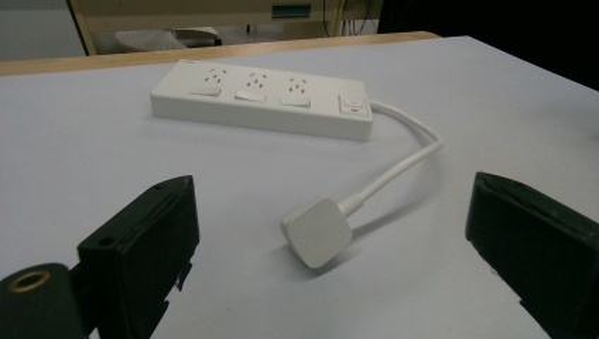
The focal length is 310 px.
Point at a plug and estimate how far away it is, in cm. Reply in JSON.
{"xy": [315, 226], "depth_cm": 18.4}
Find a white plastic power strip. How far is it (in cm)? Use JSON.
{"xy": [208, 92], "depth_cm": 29.3}
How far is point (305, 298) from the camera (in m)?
0.181
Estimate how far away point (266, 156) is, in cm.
27.5
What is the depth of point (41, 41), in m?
1.121
